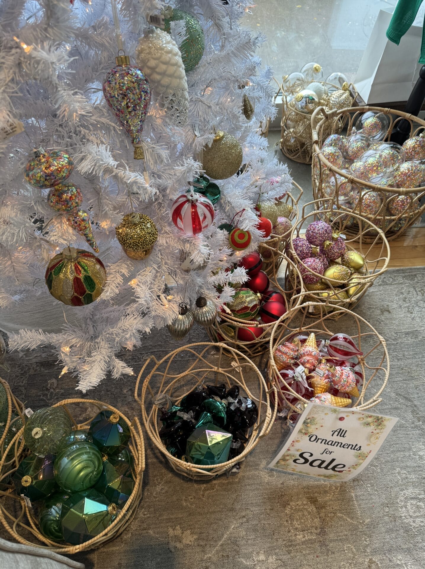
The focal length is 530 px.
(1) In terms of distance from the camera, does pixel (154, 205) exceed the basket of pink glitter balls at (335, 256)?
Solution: No
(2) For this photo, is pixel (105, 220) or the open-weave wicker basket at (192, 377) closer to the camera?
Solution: The closer one is pixel (105, 220).
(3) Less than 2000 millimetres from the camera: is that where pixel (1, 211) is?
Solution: Yes
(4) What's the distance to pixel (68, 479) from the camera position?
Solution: Approximately 89.6 centimetres.
